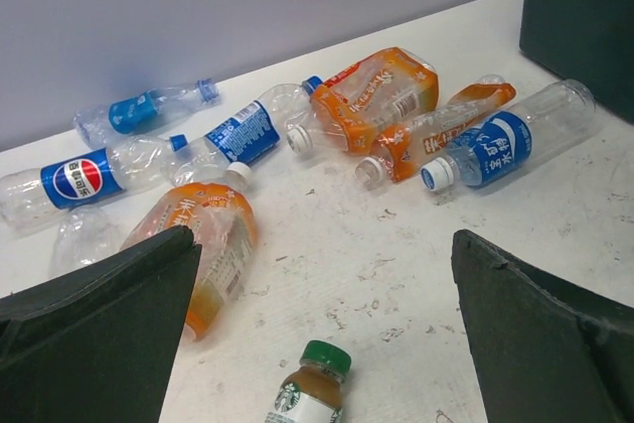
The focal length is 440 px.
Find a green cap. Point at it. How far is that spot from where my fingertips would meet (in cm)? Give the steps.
Where the fingertips would meet: at (321, 236), depth ≈ 14.9 cm
Green cap: at (322, 353), depth ≈ 34.5 cm
Ahead = object depth − fingertip depth = 34.5 − 14.9 = 19.6 cm
Right of the fingertips ≈ -0.6 cm
Down from the fingertips ≈ 11.5 cm
Straight-line distance = √(ahead² + right² + down²) = √(19.6² + (-0.6)² + 11.5²) = 22.7 cm
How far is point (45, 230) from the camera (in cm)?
52.8
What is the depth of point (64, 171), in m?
0.51
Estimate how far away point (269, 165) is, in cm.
55.0
